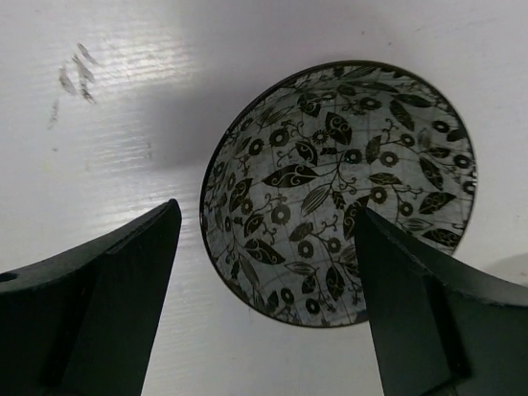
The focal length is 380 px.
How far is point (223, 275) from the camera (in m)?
0.154
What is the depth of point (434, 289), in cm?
7.2
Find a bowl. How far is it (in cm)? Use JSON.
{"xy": [350, 136], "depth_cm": 19.2}
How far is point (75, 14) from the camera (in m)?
0.164
